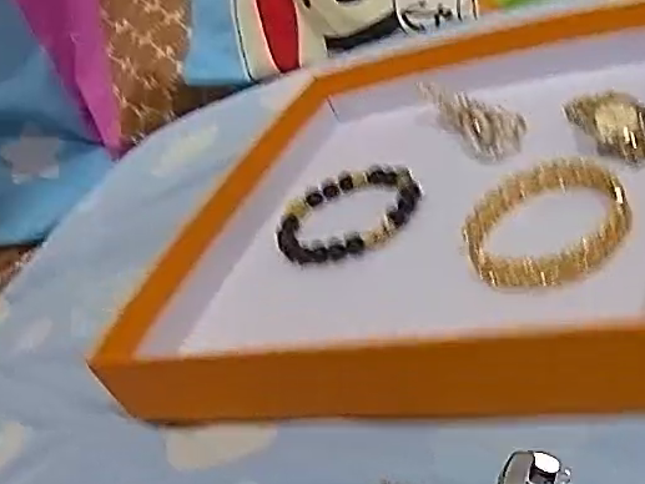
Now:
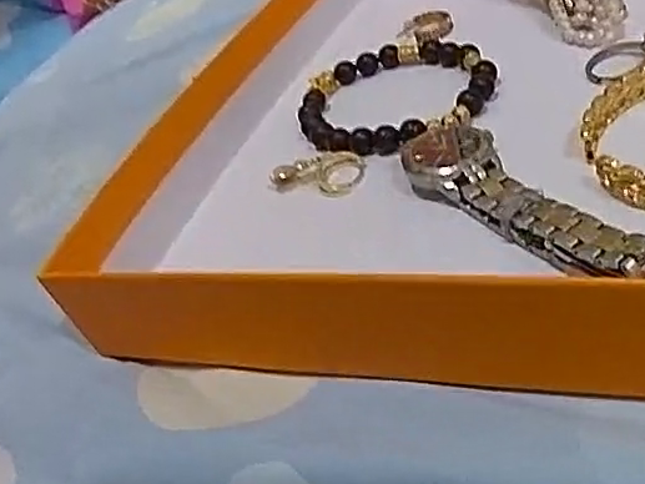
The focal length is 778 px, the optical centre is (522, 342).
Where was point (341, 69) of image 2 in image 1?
[310, 195]
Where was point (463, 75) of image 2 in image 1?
[395, 195]
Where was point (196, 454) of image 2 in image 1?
[199, 483]
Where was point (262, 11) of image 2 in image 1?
[252, 150]
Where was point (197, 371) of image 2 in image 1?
[202, 428]
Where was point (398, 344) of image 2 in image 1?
[319, 396]
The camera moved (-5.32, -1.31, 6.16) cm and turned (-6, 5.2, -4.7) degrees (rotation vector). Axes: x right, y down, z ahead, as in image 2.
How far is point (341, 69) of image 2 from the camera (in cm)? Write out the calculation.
Match in image 1: (310, 195)
Lens distortion: too large to triangulate
Depth by eye ≈ 24.7 cm
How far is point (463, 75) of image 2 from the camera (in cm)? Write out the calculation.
Match in image 1: (395, 195)
Lens distortion: too large to triangulate
Depth by eye ≈ 23.7 cm
